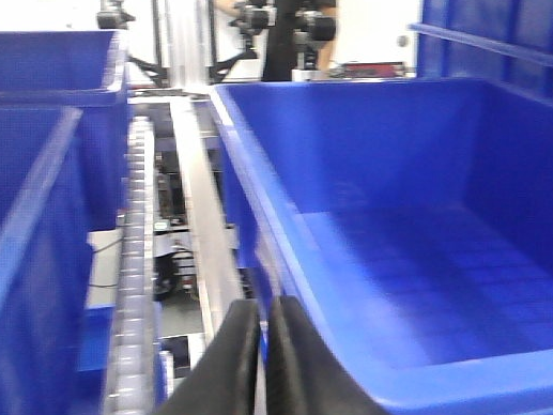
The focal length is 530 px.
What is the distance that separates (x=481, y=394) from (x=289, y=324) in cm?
11.5

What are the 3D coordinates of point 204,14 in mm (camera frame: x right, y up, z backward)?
(-306, 824, -2236)

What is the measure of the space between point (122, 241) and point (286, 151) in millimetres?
221

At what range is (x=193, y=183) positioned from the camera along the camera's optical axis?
2.413 feet

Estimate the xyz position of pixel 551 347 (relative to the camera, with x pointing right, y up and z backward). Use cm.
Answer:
(23.0, -11.7, -45.1)

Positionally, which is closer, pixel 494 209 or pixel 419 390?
pixel 419 390

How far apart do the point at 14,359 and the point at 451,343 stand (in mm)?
338

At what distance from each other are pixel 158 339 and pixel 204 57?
1.95m

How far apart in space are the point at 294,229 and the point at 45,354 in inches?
7.29

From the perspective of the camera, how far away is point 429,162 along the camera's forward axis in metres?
0.67

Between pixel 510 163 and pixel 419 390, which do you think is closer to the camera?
pixel 419 390

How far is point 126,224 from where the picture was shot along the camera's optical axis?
25.83 inches

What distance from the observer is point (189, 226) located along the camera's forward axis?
632 mm

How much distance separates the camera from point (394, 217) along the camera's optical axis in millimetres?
662

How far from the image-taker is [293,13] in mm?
2100

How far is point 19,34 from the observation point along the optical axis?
0.91m

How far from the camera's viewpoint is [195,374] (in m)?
0.08

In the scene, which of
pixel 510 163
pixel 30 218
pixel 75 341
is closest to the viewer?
pixel 30 218

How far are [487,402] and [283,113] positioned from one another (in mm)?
456

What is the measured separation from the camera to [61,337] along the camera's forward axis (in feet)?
1.27

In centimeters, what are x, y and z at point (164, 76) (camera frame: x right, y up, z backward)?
(-47.8, 55.7, -222.3)

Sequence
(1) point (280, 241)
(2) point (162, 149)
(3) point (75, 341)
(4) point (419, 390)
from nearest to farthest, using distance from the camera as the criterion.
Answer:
(4) point (419, 390) < (1) point (280, 241) < (3) point (75, 341) < (2) point (162, 149)

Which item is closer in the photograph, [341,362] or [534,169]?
[341,362]
